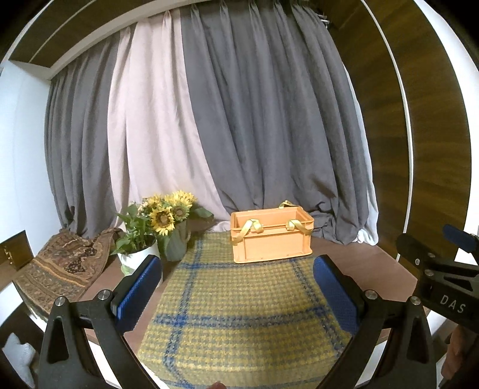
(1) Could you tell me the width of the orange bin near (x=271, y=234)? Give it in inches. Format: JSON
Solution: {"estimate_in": 11.0}
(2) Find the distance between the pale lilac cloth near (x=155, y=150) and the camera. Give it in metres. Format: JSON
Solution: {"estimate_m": 0.717}
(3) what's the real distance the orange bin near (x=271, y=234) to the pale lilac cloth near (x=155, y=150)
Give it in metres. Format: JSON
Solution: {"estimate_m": 0.586}
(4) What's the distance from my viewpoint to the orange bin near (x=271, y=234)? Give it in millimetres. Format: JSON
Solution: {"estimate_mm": 606}
